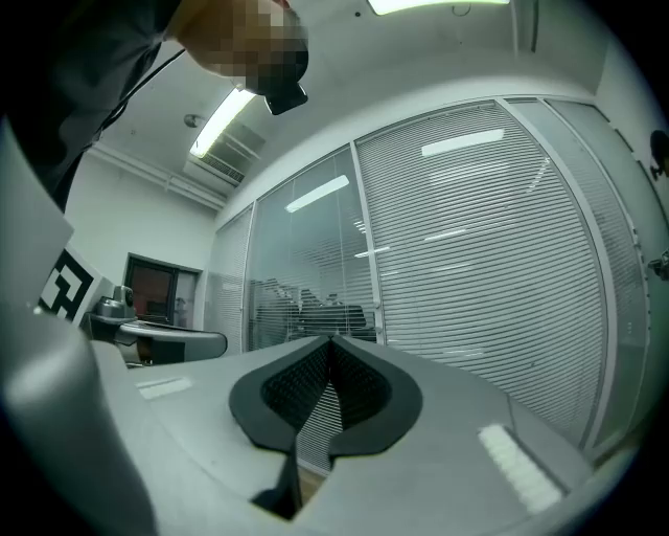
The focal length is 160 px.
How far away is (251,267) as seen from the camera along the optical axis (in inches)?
48.17

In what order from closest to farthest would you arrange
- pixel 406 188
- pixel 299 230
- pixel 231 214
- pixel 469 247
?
pixel 469 247, pixel 406 188, pixel 299 230, pixel 231 214

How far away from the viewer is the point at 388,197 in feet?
2.396

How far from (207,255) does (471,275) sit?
2807 mm

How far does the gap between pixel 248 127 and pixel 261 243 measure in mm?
1996

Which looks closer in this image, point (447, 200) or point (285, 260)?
point (447, 200)

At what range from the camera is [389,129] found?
0.795 metres

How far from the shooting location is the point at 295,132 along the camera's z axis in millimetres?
1409

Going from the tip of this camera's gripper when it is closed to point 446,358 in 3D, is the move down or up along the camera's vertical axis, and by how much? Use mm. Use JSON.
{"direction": "down", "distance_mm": 296}

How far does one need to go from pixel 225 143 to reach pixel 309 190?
1.918m

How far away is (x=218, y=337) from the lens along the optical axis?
0.123 m

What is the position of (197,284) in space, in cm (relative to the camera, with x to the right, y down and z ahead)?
(-216.5, 30.0, 200.1)

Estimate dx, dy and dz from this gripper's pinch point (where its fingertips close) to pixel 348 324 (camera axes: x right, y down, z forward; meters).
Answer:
(0.070, 0.225, 0.610)

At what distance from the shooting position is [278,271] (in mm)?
1030

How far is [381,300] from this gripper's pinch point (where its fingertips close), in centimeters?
57.5

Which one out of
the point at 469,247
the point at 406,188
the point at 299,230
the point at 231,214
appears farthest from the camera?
the point at 231,214

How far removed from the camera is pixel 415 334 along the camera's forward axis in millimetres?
551

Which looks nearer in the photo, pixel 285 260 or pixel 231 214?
pixel 285 260

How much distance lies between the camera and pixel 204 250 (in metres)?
1.973

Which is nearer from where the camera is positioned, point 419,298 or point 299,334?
point 419,298

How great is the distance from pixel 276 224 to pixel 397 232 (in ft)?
2.946

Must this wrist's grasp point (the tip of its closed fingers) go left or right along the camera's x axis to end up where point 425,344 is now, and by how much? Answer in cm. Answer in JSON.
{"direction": "right", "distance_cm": 35.5}

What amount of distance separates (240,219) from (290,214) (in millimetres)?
814

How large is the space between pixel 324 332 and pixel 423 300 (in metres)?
0.495

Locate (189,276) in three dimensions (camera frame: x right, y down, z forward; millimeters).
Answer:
(-2330, 189, 1997)

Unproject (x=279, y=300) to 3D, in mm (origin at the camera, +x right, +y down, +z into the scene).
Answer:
(-358, 231, 971)

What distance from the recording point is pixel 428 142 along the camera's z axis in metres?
0.655
